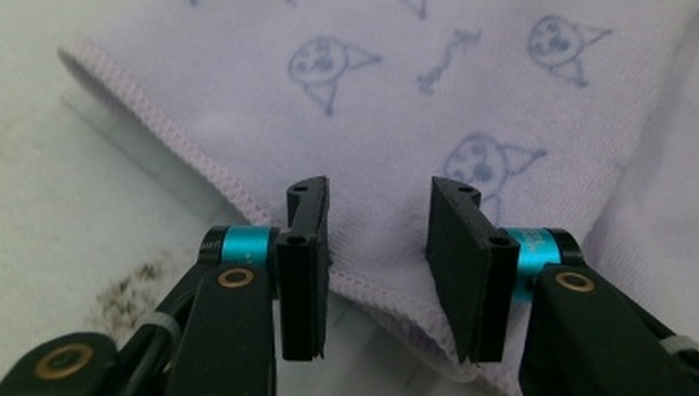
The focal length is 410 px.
[request] Need depth of the spot at pixel 656,292 from the camera.
1) 4 in
2) 2 in
[reply] 1
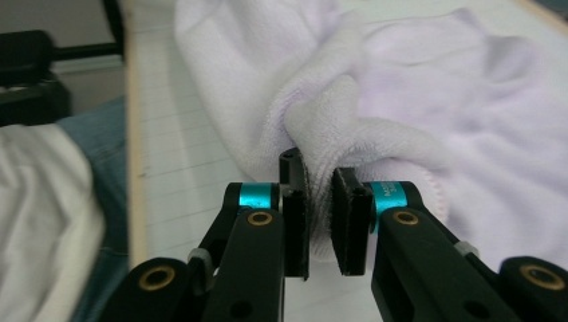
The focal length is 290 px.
[request] Need depth of the spot at pixel 561,156 from the camera.
1) 10 in
2) 20 in
[reply] 1
